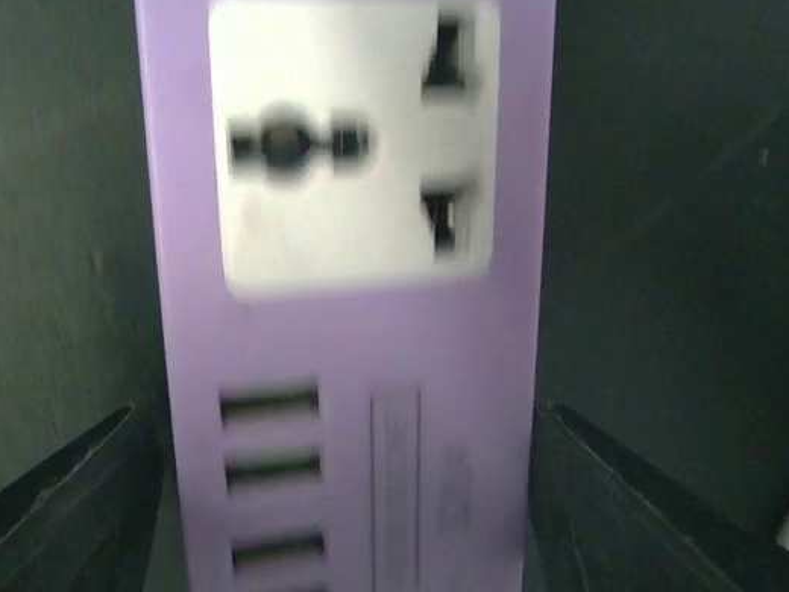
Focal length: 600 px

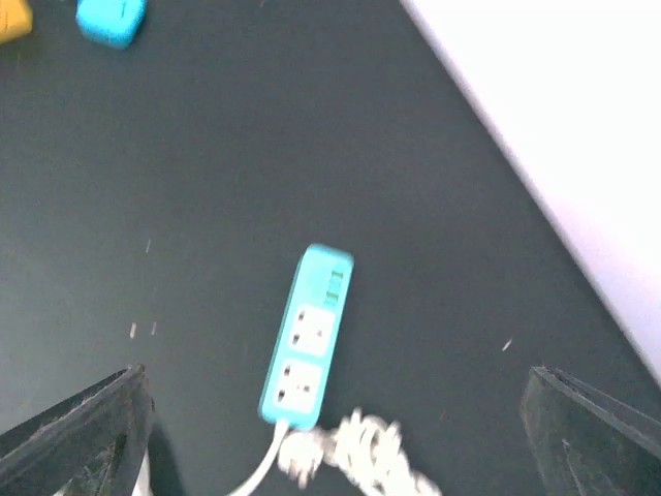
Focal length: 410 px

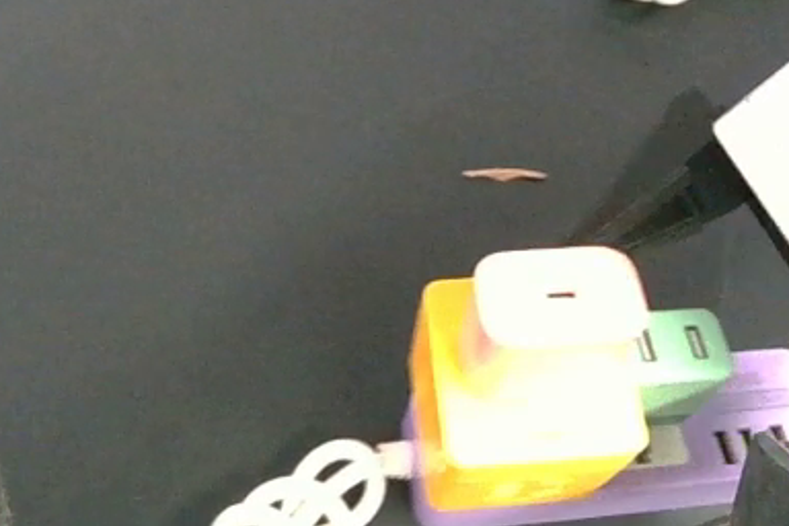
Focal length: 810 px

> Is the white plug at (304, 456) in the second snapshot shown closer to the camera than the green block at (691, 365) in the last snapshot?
No
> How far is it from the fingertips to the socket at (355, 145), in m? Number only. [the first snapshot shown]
0.048
